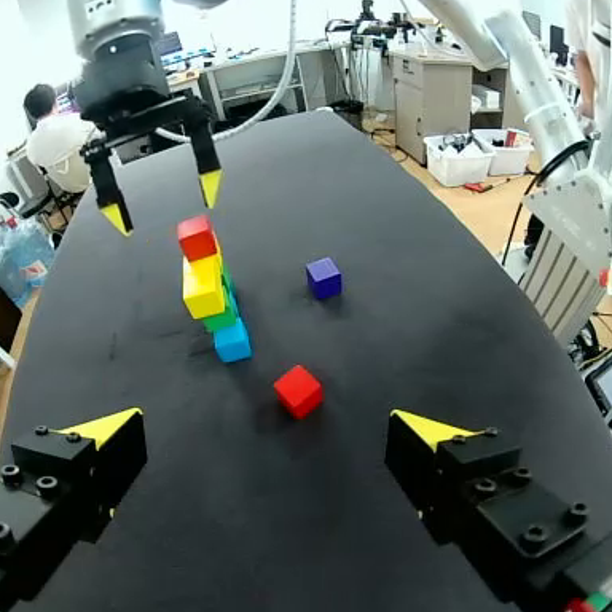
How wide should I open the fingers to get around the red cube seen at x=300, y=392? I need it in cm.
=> It measures about 3.4 centimetres.
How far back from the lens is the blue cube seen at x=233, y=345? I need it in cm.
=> About 32.2 centimetres from the camera.
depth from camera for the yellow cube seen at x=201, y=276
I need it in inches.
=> About 11.9 inches.
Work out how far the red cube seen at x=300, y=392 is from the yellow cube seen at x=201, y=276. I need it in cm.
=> It comes to 13.6 centimetres.
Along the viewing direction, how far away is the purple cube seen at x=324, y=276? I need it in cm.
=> The depth is 35.6 centimetres.
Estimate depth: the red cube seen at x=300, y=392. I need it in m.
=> Somewhere near 0.272 metres.
